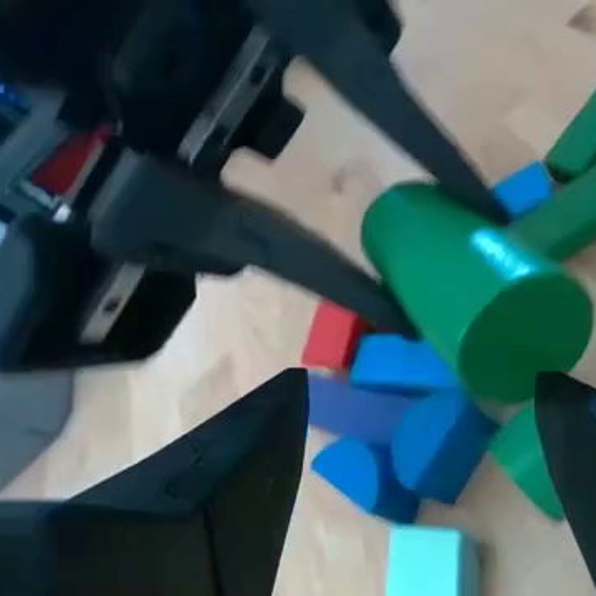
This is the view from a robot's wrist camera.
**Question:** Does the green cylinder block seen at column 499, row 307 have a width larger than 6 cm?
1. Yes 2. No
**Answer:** 2

